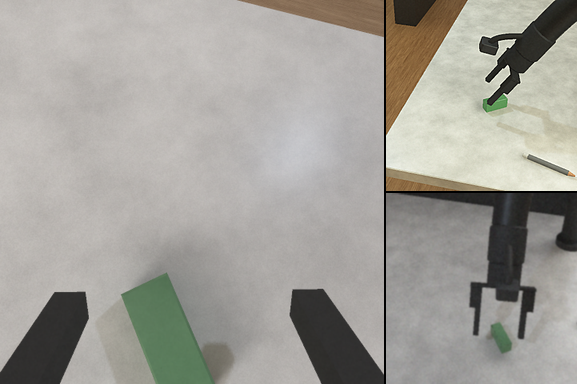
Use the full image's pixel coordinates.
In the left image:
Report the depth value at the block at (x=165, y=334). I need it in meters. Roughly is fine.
Roughly 0.13 meters.
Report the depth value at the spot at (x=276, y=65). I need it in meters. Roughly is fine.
Roughly 0.20 meters.
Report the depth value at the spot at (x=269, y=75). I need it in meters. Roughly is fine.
Roughly 0.20 meters.
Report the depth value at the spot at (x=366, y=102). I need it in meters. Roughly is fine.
Roughly 0.20 meters.
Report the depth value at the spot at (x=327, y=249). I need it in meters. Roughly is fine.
Roughly 0.17 meters.
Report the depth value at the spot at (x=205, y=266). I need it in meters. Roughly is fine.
Roughly 0.16 meters.
